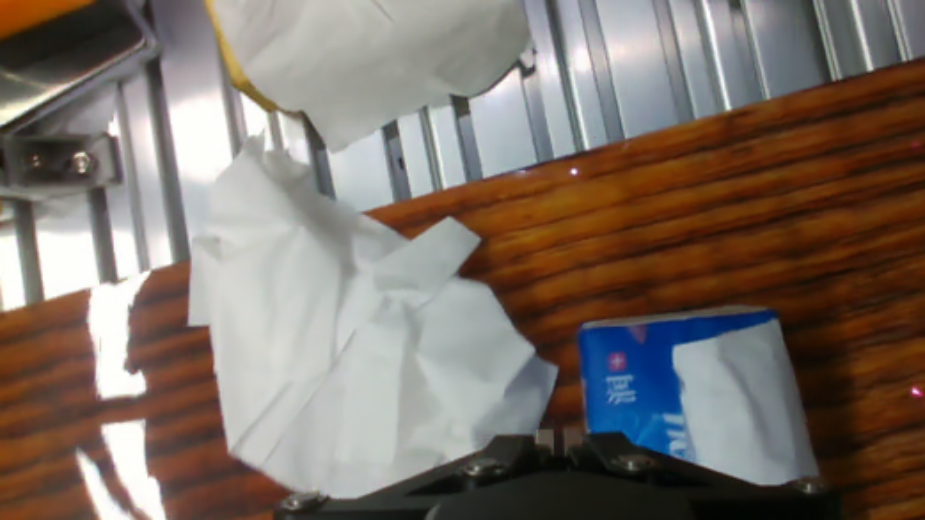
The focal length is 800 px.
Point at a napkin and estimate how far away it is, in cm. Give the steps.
Position in the image: (380, 370)
Edges: (191, 277), (537, 424)
Size in pixels = sqrt((537 - 191)^2 + (424 - 277)^2) = 376 px
Real size ≈ 19.6 cm
Depth = focal length * real size / size in pixels = 800 * 19.6 / 376 = 41.7 cm
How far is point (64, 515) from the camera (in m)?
0.412
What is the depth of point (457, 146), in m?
0.433
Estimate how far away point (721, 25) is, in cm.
43.9
